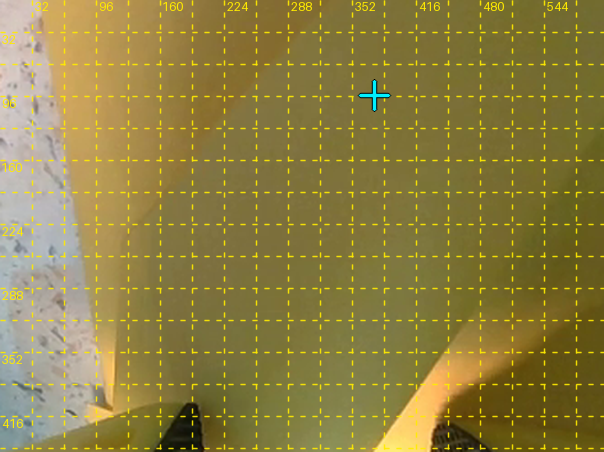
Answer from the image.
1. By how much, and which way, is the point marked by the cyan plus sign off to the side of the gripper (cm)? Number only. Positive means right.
0.4
